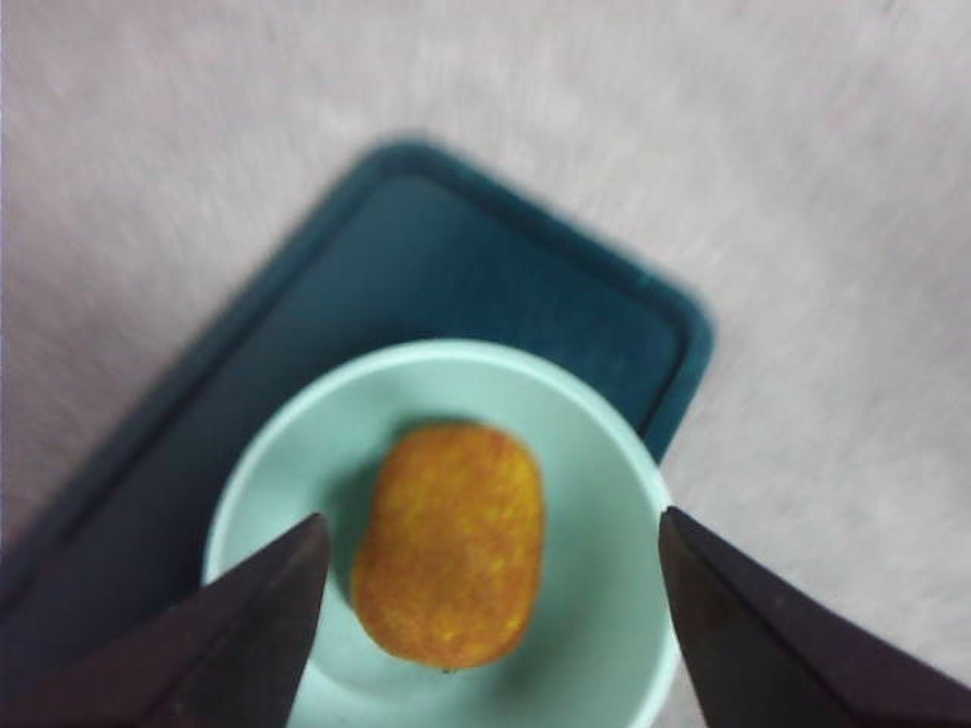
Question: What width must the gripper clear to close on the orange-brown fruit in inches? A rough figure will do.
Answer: 2

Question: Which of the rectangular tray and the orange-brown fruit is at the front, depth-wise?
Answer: orange-brown fruit

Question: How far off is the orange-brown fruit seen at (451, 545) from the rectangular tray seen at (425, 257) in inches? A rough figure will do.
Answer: 5

